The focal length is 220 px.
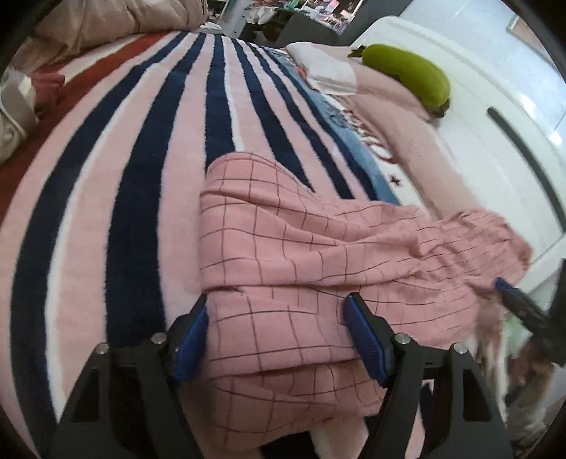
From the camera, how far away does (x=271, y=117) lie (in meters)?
0.271

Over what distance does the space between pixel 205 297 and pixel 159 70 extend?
367 mm

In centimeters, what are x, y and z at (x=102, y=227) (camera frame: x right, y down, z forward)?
(-10.7, -0.6, 9.7)

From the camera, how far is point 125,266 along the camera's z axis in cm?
9.5

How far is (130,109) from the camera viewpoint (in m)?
0.159

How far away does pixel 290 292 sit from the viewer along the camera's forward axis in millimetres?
105

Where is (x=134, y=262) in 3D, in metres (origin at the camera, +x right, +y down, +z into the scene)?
(-0.080, 0.014, 0.098)

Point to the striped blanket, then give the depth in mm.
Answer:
(123,176), 121 mm

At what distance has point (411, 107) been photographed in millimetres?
527

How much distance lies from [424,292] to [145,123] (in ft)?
1.020

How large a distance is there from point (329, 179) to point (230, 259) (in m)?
0.179

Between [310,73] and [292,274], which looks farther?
[310,73]

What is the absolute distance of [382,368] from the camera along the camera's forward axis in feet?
0.203

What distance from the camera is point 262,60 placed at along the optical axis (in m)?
0.506

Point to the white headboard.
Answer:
(495,123)

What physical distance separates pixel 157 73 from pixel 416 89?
2.492ft

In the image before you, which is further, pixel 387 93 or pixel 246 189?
pixel 387 93

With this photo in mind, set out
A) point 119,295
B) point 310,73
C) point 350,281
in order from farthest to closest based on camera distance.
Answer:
point 310,73 → point 350,281 → point 119,295

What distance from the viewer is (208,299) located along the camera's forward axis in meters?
0.099
